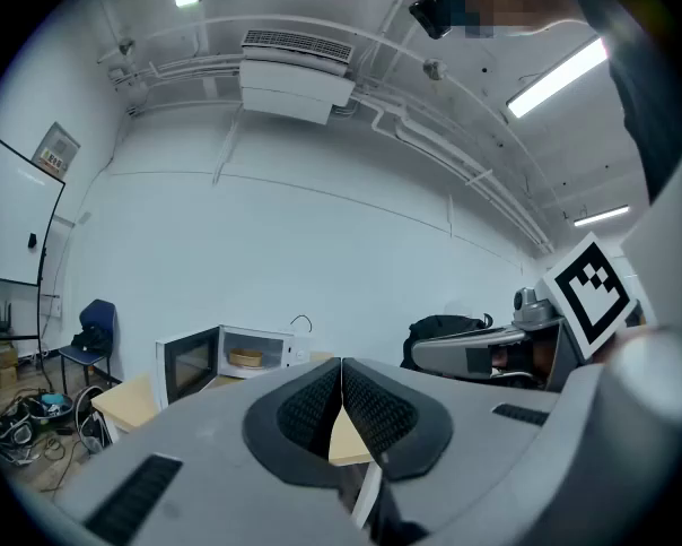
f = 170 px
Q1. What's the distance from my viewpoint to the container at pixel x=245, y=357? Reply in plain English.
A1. Roughly 68 cm.

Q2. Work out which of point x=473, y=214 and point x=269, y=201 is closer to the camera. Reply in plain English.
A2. Point x=269, y=201 is closer.

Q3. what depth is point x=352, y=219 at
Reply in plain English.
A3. I'd say 149 cm.

